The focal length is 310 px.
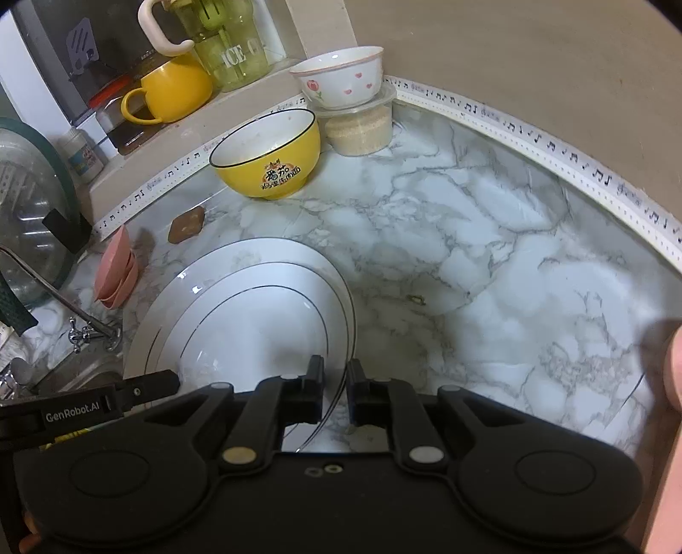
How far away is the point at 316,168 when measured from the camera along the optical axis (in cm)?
38.8

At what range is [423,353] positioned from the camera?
0.676 ft

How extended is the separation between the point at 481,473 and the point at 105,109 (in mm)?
499

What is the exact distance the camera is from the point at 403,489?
4.8 centimetres

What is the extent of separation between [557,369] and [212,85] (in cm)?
49.8

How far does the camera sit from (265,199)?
0.375 meters

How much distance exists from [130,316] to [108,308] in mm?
33

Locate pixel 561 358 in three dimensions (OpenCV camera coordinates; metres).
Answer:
(0.152, 0.047, 0.171)

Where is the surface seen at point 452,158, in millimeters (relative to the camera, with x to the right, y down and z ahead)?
(134, -149, 324)

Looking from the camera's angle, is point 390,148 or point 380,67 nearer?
point 380,67

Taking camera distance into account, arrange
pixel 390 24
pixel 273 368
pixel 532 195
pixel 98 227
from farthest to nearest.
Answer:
pixel 98 227, pixel 390 24, pixel 532 195, pixel 273 368

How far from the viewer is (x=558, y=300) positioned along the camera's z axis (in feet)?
0.641

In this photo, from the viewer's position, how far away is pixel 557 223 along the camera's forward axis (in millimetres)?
229

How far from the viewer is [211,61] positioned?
0.315 m

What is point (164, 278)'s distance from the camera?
34.5 centimetres

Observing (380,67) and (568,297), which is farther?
(380,67)

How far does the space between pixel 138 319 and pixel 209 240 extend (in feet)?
0.421

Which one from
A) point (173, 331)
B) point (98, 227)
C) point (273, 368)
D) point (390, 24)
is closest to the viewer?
point (273, 368)

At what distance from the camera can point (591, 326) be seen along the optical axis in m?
0.174

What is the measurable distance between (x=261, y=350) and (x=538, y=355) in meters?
0.186

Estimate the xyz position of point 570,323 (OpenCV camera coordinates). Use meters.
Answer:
(0.170, 0.025, 0.182)

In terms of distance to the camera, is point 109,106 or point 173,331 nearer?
point 173,331

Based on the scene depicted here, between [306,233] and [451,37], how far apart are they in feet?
0.831
